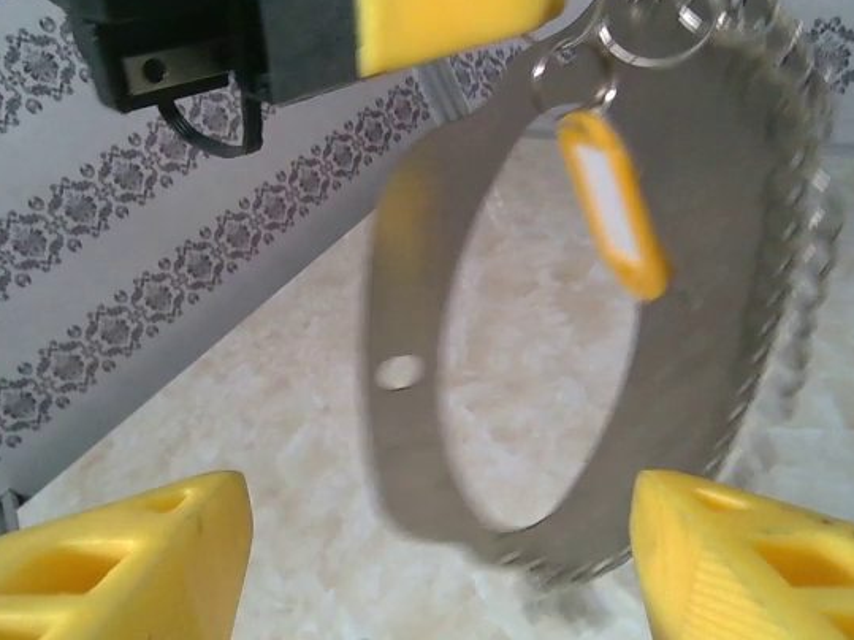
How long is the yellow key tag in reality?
4.3 cm
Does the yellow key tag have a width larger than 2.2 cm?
nope
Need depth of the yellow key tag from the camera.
12.4 cm
